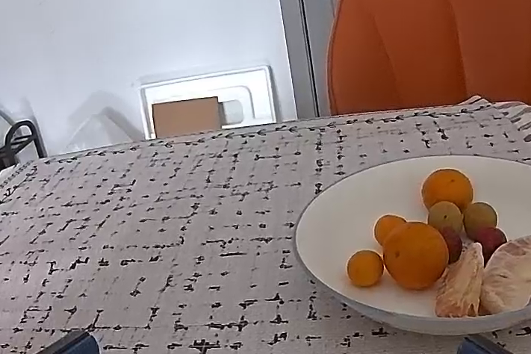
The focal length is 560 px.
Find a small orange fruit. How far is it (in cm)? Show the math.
Position in the image: (414, 251)
Edge pixels: (392, 278), (438, 232)
Size in the image = √((438 - 392)² + (278 - 232)²) = 65 px
Real size ≈ 4.0 cm
Distance = focal length · real size / size in the image = 560 · 4.0 / 65 = 34.5 cm
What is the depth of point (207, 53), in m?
1.869
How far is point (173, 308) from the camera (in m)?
0.377
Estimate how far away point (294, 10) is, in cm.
176.8
